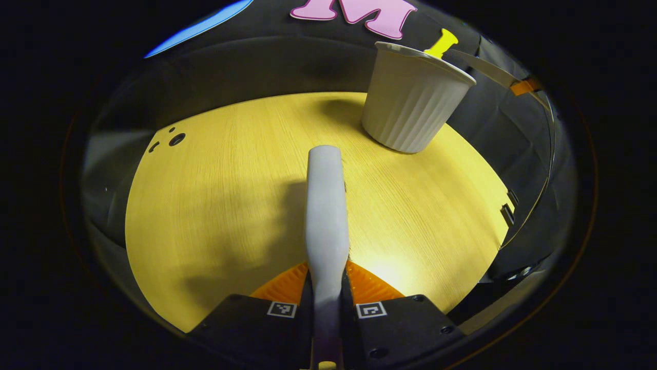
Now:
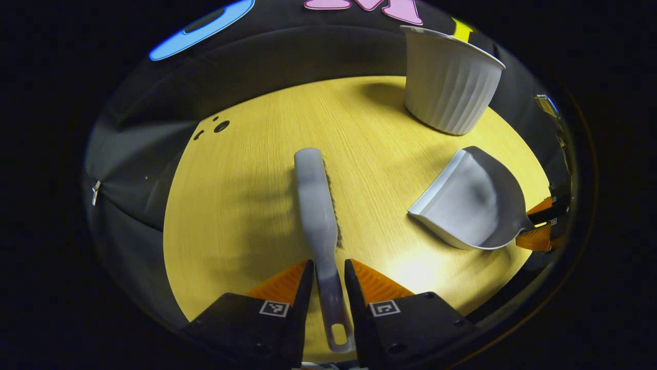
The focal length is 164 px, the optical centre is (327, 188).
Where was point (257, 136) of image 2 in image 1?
[213, 152]
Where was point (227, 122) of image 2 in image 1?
[182, 135]
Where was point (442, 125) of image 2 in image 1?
[397, 144]
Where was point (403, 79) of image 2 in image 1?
[364, 96]
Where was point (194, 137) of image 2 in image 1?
[149, 150]
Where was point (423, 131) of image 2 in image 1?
[378, 151]
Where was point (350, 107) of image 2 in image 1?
[307, 124]
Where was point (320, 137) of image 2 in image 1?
[275, 157]
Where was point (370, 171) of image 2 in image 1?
hidden
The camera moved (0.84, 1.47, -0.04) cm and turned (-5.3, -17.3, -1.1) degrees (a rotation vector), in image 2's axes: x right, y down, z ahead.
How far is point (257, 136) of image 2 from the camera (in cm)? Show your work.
Match in image 1: (213, 152)
Lens distortion: too large to triangulate
Depth ≈ 30.6 cm
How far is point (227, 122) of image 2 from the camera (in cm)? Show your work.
Match in image 1: (182, 135)
Lens distortion: too large to triangulate
Depth ≈ 35.9 cm
